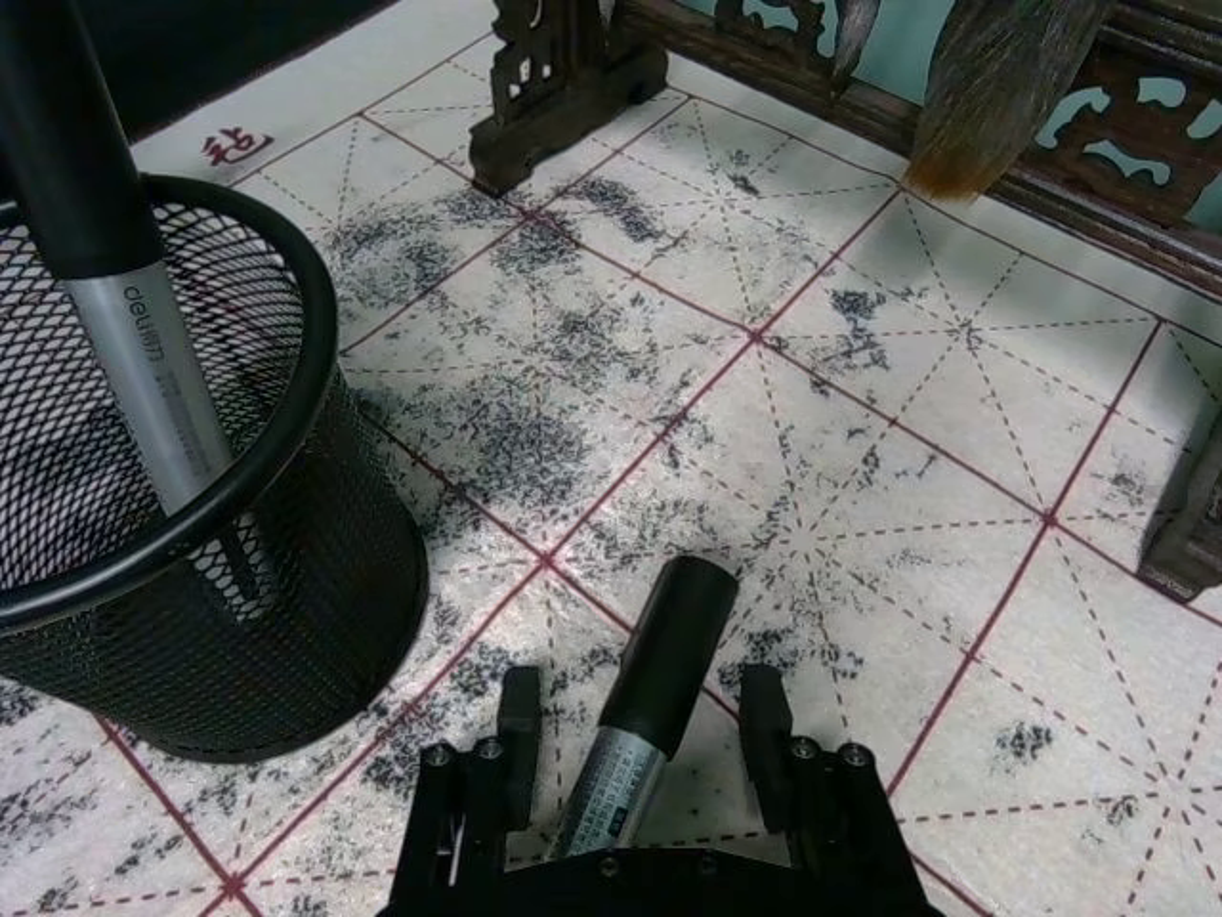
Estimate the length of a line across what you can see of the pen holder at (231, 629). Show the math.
Physical size ≈ 12.0 cm
Edges: (213, 186), (213, 759)
Apparent size = 759 - 186 = 573 px
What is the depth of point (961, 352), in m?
0.24
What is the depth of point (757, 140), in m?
0.29
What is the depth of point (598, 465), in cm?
21.4
